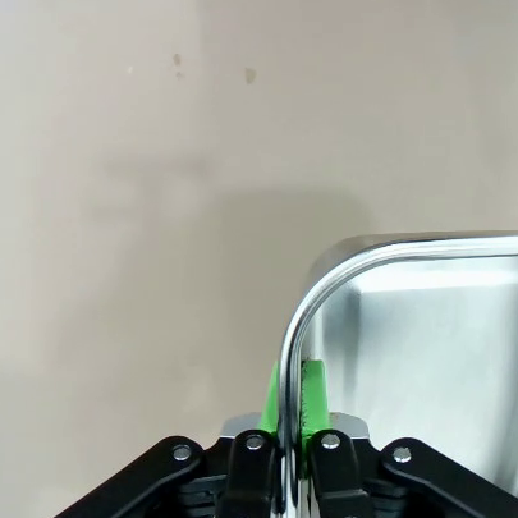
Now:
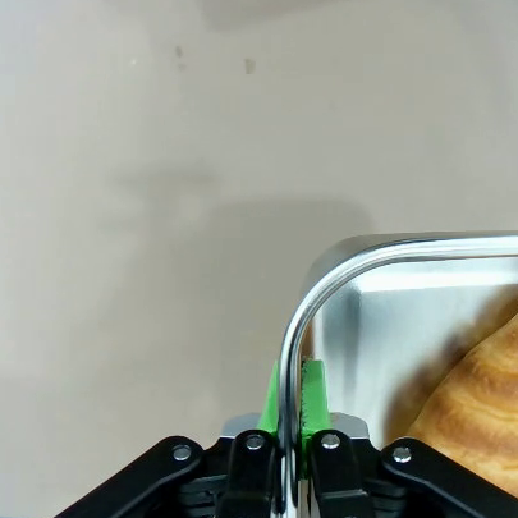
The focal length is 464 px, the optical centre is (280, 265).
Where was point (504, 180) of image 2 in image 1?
[507, 195]
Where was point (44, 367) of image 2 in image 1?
[39, 378]
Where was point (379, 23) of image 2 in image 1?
[384, 32]
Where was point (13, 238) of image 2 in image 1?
[7, 248]
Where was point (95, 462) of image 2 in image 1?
[91, 472]
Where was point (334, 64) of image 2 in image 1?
[337, 74]
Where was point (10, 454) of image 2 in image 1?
[6, 463]
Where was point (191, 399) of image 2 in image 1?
[187, 412]
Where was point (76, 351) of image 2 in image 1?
[71, 363]
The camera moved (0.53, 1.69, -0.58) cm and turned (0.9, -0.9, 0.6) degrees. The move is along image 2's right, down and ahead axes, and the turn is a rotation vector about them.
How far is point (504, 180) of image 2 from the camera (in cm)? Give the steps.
In image 1: (507, 195)
Lens distortion: too large to triangulate
Depth ~ 36.9 cm
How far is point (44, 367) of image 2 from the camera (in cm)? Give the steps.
In image 1: (39, 378)
Lens distortion: too large to triangulate
Depth ~ 37.2 cm
